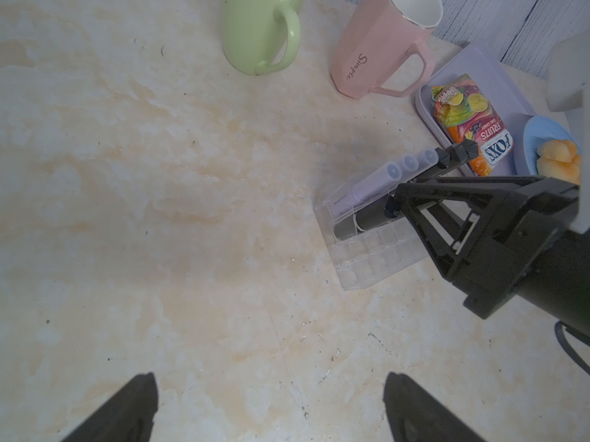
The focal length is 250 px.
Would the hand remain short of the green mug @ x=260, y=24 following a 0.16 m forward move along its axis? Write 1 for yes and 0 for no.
1
